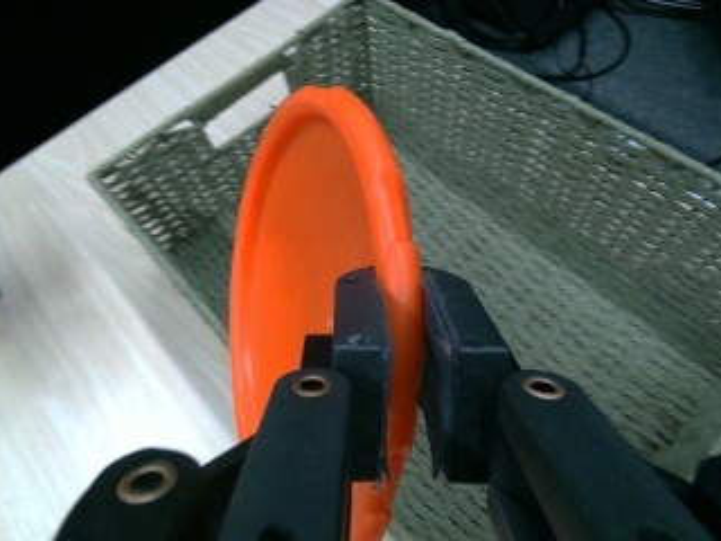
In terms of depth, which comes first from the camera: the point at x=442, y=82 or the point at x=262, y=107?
The point at x=442, y=82.

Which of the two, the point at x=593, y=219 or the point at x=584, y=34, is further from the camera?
My answer is the point at x=584, y=34.

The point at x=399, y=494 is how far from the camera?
The depth is 0.320 metres.

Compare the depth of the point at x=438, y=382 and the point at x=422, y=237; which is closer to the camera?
The point at x=438, y=382, by the look of it.

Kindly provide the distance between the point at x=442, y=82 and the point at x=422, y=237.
Just about 0.126 metres.

